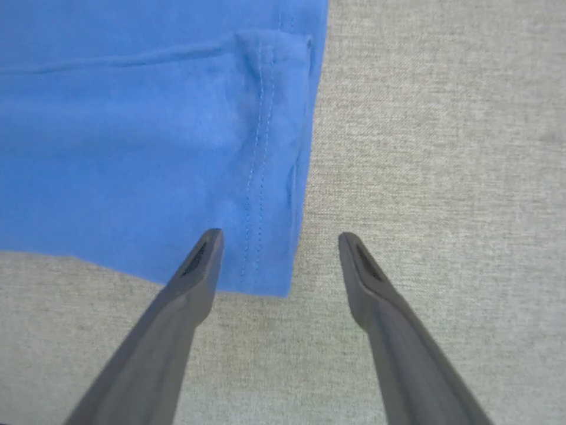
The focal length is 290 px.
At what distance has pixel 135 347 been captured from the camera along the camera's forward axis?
61 millimetres

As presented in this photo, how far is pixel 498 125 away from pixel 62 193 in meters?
0.186

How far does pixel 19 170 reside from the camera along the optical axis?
0.399ft

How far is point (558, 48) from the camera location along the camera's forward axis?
4.60 inches

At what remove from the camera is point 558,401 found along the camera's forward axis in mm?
128

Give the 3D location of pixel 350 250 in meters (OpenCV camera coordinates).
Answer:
(0.022, 0.012, 0.095)

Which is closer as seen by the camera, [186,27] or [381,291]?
[381,291]

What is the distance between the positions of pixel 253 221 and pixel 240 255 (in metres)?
0.015

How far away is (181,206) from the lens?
0.397 feet

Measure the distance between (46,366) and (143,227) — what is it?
92 mm

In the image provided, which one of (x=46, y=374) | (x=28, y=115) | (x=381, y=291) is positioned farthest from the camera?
(x=46, y=374)

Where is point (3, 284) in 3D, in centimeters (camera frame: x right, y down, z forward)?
(-13.5, 3.5, 12.9)

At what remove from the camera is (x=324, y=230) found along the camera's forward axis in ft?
0.395

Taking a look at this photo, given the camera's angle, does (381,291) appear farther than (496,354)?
No

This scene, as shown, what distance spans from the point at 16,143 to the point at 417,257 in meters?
0.179

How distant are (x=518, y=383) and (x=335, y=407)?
80mm

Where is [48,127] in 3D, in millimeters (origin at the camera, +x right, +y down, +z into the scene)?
(-100, -36, 116)

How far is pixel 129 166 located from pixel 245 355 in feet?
0.318

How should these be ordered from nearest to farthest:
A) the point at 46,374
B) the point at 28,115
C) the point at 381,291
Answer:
the point at 381,291
the point at 28,115
the point at 46,374

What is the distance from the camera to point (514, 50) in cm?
11.7

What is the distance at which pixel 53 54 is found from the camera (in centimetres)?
11.9

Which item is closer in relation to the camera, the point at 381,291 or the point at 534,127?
the point at 381,291

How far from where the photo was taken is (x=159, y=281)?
0.125 meters
